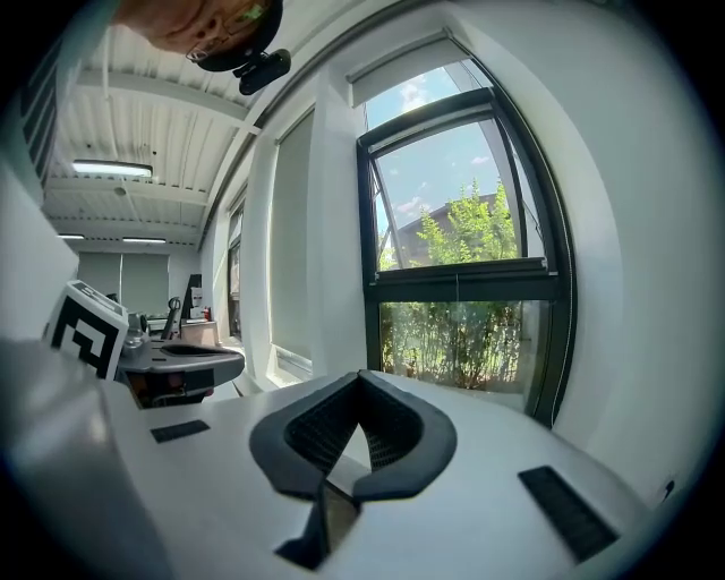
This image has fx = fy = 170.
Would you say the spot at (326,201) or the spot at (289,181) is farther from the camera?
Answer: It would be the spot at (289,181).
How much more distant than the spot at (415,274) is the spot at (372,164)?
Answer: The gap is 16.9 cm.
What distance is the spot at (216,250) from the camera at?
Answer: It's roughly 226.0 cm from the lens.
please estimate depth for the spot at (293,320)
Answer: The depth is 103.2 cm.
